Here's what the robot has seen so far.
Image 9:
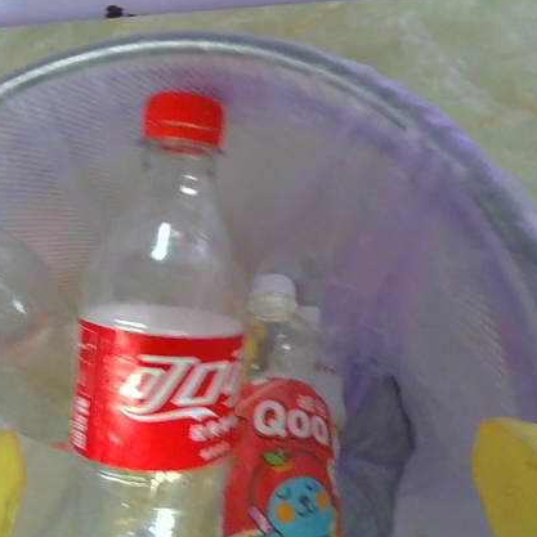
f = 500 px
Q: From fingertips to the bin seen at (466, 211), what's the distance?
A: Measured from the fingertips, the bin seen at (466, 211) is 78 mm away.
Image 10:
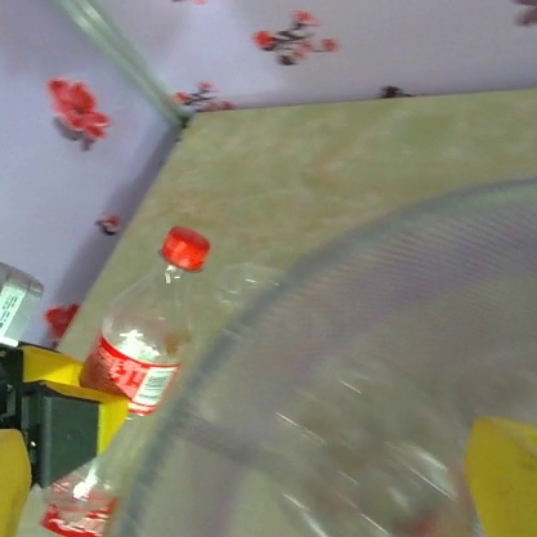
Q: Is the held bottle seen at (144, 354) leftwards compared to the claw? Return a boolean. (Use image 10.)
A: true
